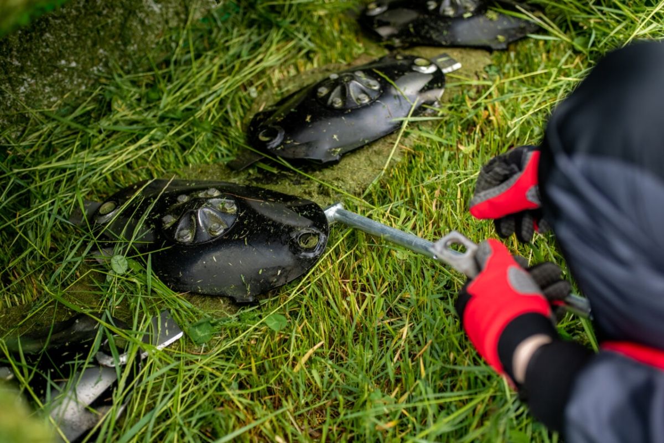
Prompt: Give me the range from the camera to the metal pin tool at (436,249). Answer in metres. Digits only.
Response: 1.05

Prompt: For the spot at (172,112) and the red and black glove at (507,303), how much farther from the camera is the first in metres? Digits only.
Response: 0.61

Prompt: Which one is closer up, the black disc cover at (214,233) or the black sleeve cuff at (552,380)?
Response: black sleeve cuff

Prompt: What depth would a depth sensor at the camera report for the spot at (211,148) in metres? Digits only.
Response: 1.58

Prompt: distance the metal pin tool at (436,249) and the black sleeve cuff at (552,380)
Answer in metres. Digits only.
Response: 0.21

